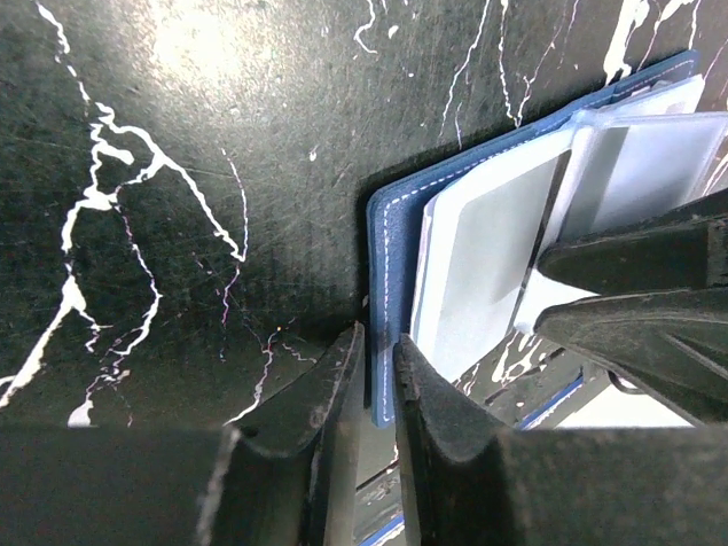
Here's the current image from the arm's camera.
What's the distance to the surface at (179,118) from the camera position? Around 8.3 cm.
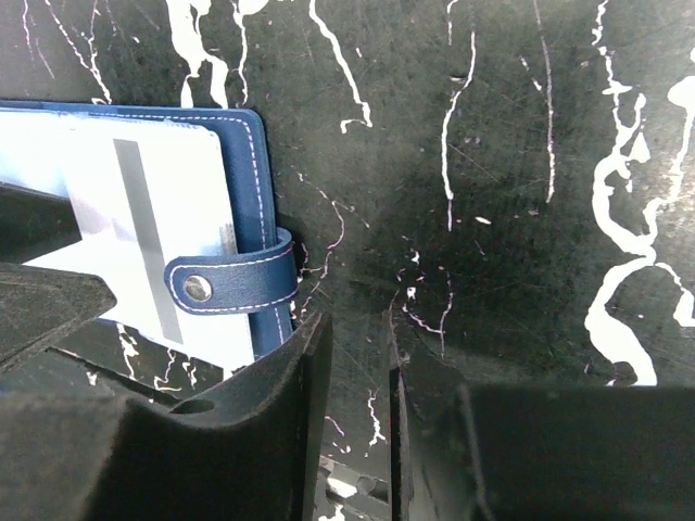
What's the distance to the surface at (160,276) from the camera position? Around 19.1 cm.
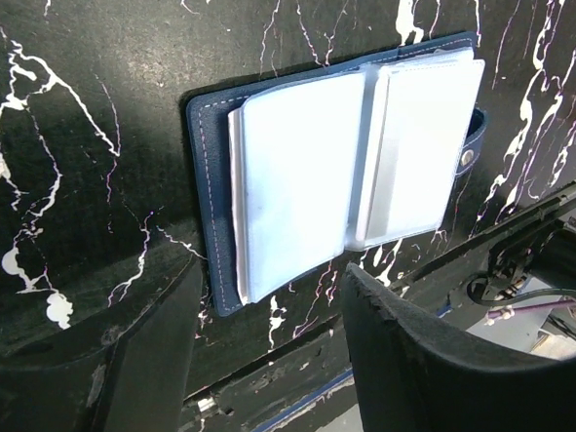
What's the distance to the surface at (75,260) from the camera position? Around 14.2 cm.
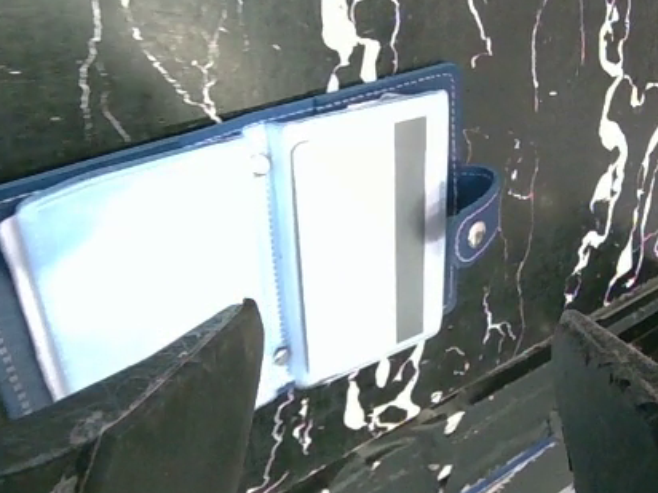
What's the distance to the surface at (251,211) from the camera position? Around 20.3 cm.
